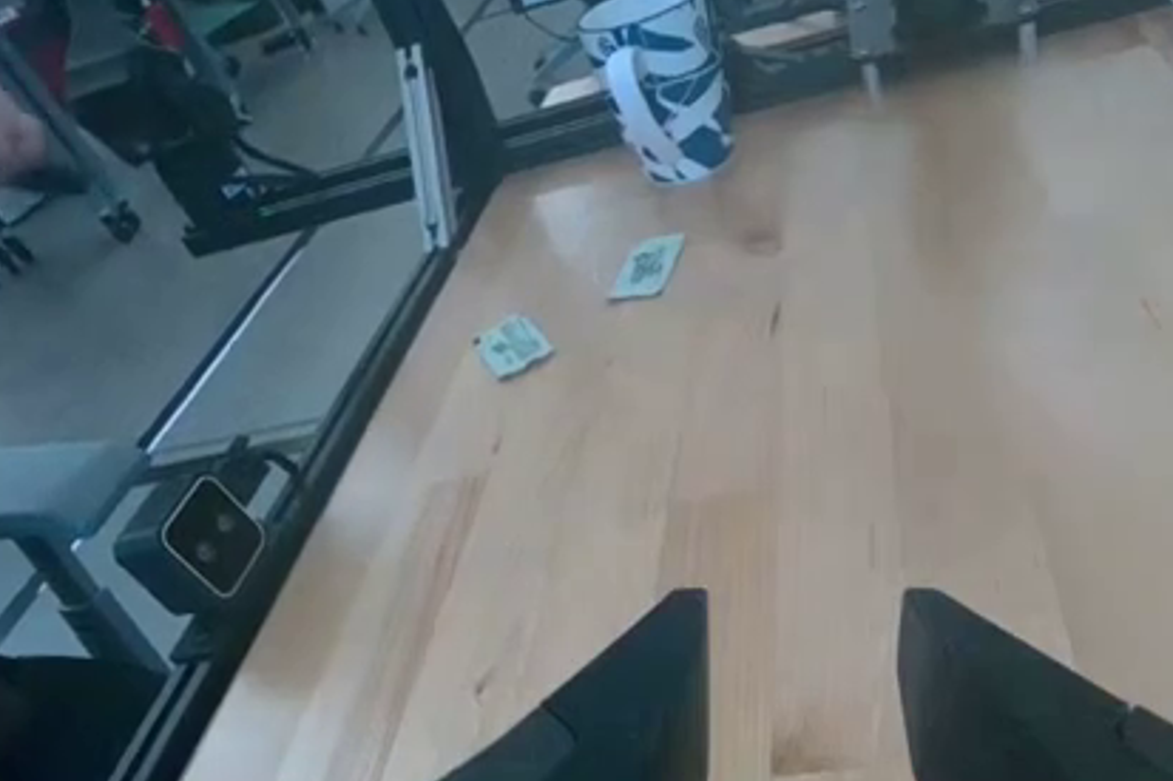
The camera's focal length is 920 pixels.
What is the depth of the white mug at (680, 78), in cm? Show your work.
Physical size ≈ 7.7 cm
Edge pixels: (606, 94), (723, 70)
Size in pixels = sqrt((723 - 606)^2 + (94 - 70)^2) = 119 px
Distance = focal length * physical size / size in pixels = 920 * 7.7 / 119 = 59.5 cm
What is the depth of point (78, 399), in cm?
270.6
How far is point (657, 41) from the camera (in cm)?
56.2
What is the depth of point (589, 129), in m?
0.711
